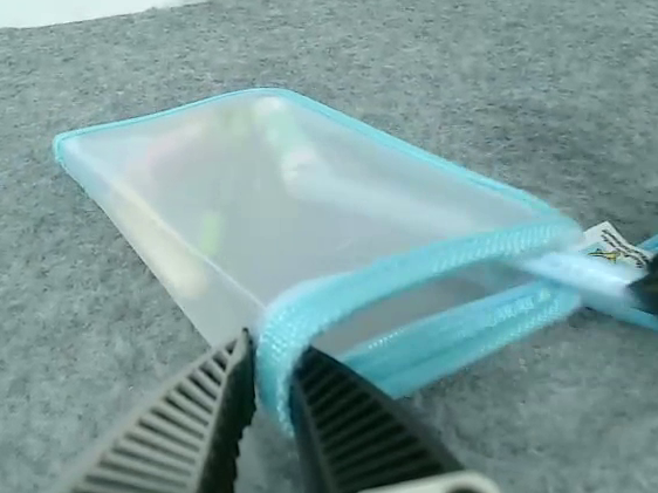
Question: How far does the point at (x=197, y=306) lie from the point of view of this shot?
Answer: approx. 0.220m

Question: Can you measure the point at (x=581, y=210) to the point at (x=197, y=306)?
Answer: approx. 0.186m

Question: What's the camera's distance to the point at (x=217, y=257)?
Answer: approx. 0.225m

Question: the depth at the point at (x=144, y=165)?
Answer: approx. 0.261m

Question: distance from camera to the point at (x=27, y=307)?
Answer: approx. 0.224m

Question: How much deeper does the point at (x=464, y=33) sit in the image than the point at (x=581, y=210)?
Answer: approx. 0.112m

Question: Please give distance of the point at (x=570, y=214) from the point at (x=144, y=165).
Answer: approx. 0.209m

